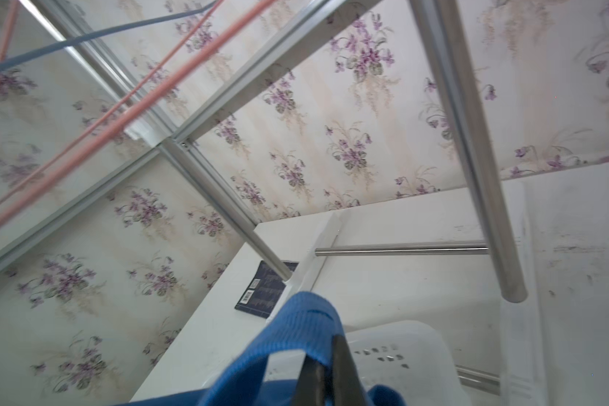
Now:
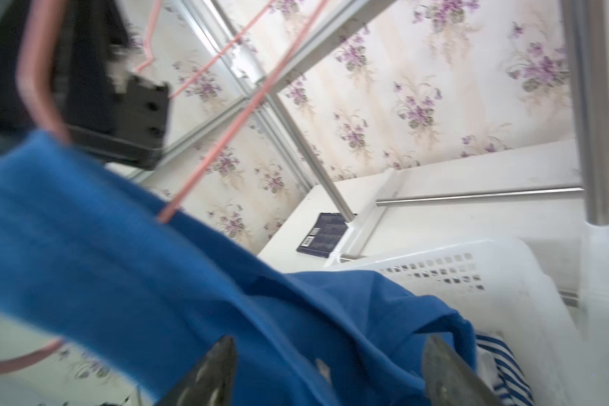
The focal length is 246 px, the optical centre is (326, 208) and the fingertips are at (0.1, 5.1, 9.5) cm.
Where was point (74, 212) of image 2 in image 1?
out of view
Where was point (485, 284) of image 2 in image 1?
[412, 372]
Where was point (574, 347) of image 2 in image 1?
out of view
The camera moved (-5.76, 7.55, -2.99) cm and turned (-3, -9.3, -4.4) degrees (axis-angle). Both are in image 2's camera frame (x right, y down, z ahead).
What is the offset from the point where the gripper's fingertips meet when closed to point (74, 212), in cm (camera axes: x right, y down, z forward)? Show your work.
Match in image 1: out of view, so can't triangulate
Estimated depth ≈ 7.6 cm
Right of the camera = (x - centre x) * depth / focal length = (74 - 326) * 7.6 / 246 = -7.8 cm
Down from the camera = (y - centre y) * depth / focal length = (212 - 208) * 7.6 / 246 = 0.1 cm
From the fingertips = (right, down, depth) - fingertips = (-7.8, 0.1, 7.6) - (0.1, 5.1, 9.5) = (-7.9, -5.0, -1.9) cm
Between the fingers? no
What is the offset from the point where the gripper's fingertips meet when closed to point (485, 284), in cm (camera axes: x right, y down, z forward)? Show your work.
Match in image 1: (412, 372)
Lens distortion: small
Corrected for the turn = (412, 372) rotated by (3, 9.3, 4.4) degrees = (443, 372)
Parallax in y = 372 - 284 = 88 px
Pixels from centre = 372 - 208 = 164 px
Depth = (focal length * move down - pixels from centre * move ahead) / parallax = (246 * 7.55 - 164 * (-2.99)) / 88 = (1857.3 - (-490.36)) / 88 = 2347.66 / 88 = 26.7 cm
Right of the camera ≈ 17.2 cm
Down from the camera ≈ 7.7 cm
From the fingertips = (right, down, depth) - fingertips = (17.2, 7.7, 26.7) - (0.1, 5.1, 9.5) = (17.1, 2.6, 17.2) cm
Between the fingers? no
